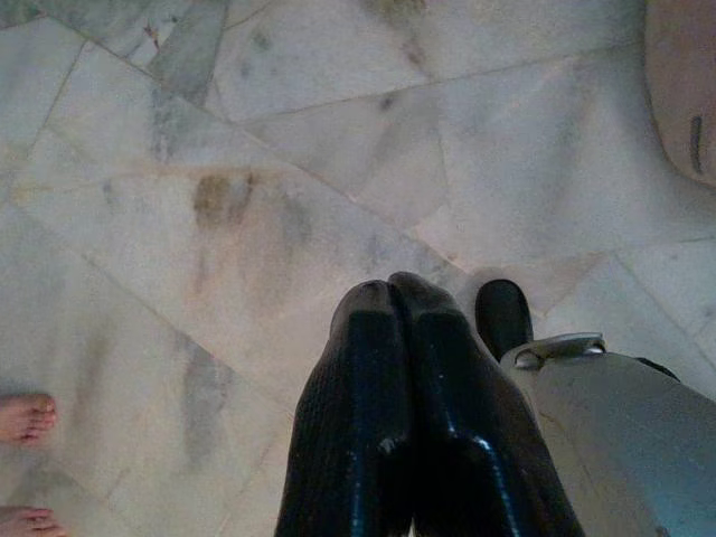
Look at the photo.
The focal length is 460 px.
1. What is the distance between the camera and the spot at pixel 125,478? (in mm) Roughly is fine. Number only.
766
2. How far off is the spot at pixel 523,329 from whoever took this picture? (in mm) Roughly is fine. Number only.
611
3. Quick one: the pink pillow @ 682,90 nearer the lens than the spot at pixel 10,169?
Yes.
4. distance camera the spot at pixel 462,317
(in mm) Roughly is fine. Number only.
76
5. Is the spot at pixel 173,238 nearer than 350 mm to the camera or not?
No.
